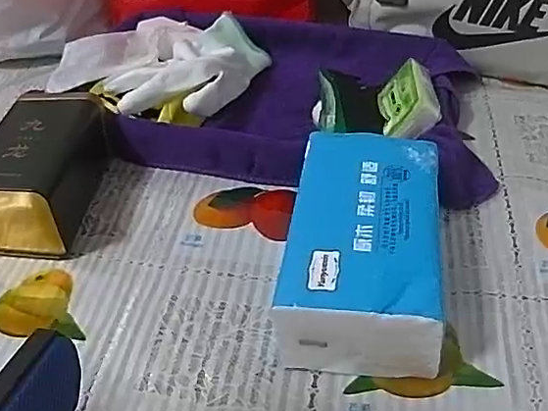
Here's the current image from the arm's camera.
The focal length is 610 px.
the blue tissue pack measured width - 8.5 cm
